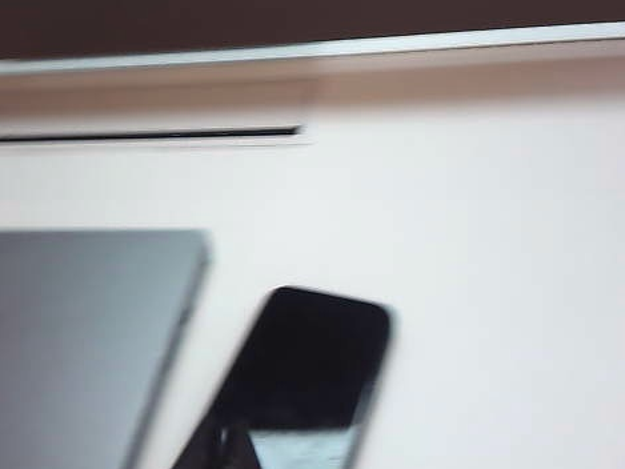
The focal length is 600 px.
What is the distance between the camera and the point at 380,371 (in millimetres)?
325

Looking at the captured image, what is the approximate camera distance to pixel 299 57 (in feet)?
2.046

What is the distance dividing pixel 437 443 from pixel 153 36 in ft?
1.592

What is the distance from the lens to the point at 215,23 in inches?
23.22

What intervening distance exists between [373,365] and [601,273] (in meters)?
0.153

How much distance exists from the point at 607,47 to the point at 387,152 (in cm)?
24.7

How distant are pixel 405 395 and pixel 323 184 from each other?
190 mm

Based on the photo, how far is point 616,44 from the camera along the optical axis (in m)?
0.566

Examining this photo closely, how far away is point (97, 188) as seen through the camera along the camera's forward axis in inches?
19.49

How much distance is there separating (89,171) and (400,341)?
316 mm

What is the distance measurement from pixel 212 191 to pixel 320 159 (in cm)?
9.1

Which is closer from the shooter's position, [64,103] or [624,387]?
[624,387]

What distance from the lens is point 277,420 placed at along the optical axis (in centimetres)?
30.8

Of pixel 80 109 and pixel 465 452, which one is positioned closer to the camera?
pixel 465 452

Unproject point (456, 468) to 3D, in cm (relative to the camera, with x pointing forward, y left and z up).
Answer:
(29.4, -6.7, -10.9)

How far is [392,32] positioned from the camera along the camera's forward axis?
57.5 cm

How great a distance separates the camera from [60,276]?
0.393 meters

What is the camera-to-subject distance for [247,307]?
383 mm

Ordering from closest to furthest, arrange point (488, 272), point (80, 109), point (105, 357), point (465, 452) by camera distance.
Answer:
point (465, 452)
point (105, 357)
point (488, 272)
point (80, 109)

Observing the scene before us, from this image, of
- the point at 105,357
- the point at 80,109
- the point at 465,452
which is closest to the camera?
the point at 465,452

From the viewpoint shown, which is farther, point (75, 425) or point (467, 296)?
point (467, 296)

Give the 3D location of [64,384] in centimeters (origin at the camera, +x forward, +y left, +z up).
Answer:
(32.8, 13.5, -8.1)

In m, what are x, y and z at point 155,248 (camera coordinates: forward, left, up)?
(0.403, 0.106, -0.009)
